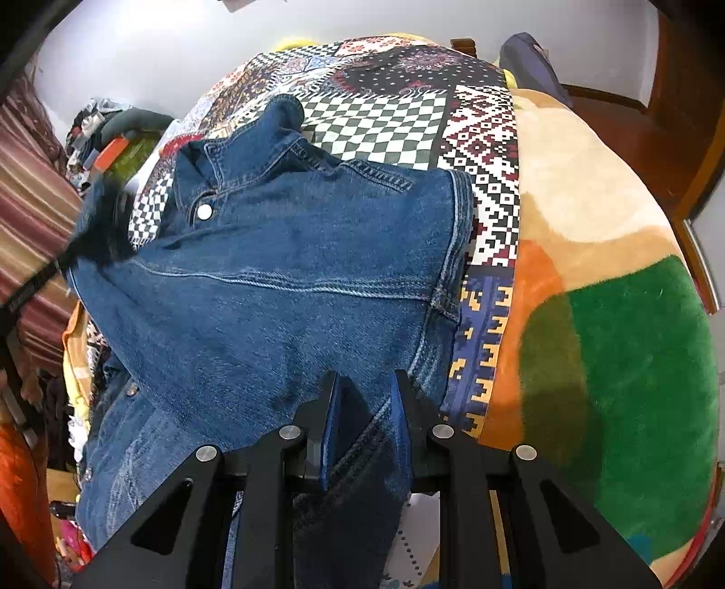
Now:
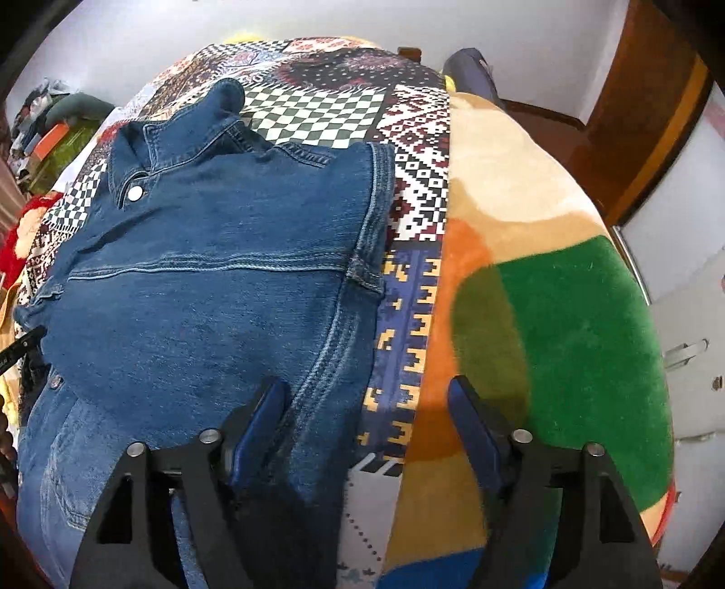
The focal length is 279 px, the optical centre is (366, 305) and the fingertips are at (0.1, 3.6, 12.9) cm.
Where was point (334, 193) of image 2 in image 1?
[417, 221]
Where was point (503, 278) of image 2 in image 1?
[572, 308]
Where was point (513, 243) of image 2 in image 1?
[584, 268]
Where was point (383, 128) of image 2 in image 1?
[449, 137]
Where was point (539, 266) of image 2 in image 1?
[609, 294]
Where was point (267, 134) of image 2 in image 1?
[331, 148]
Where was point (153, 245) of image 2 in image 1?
[229, 262]
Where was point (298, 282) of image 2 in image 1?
[384, 308]
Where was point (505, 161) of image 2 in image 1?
[575, 170]
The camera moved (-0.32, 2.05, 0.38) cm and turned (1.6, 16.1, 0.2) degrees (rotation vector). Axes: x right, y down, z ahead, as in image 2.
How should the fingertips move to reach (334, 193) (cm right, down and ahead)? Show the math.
Match in image 1: (417, 221)
Lens distortion: too large to triangulate
Depth ≈ 16.0 cm
Right of the camera ≈ -1.9 cm
Down from the camera ≈ -6.8 cm
Offset = (right, down, depth) − fingertips = (-1.9, -6.8, 16.0) − (0.1, 3.6, 12.9) = (-2.0, -10.4, 3.1) cm
If I closed now, would that point be between the fingertips? no
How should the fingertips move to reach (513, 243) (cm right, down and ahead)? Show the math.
Match in image 1: (584, 268)
Lens distortion: large, but it mostly cancels out here
Corrected for the turn = (584, 268) rotated by (-1.6, -16.1, -0.2) degrees = (478, 280)
Parallax in y = 280 − 243 = 37 px
Pixels from centre = 280 − 305 = -25 px
Depth = (focal length × move down − pixels from centre × move ahead) ÷ parallax = (279 × 2.05 − (-25) × 0.38) ÷ 37 = (571.95 − (-9.5)) ÷ 37 = 581.45 ÷ 37 = 15.7 cm
Right of the camera ≈ 9.4 cm
Down from the camera ≈ -3.9 cm
Offset = (right, down, depth) − fingertips = (9.4, -3.9, 15.7) − (0.1, 3.6, 12.9) = (9.3, -7.5, 2.8) cm
If I closed now, would that point be between the fingertips? no
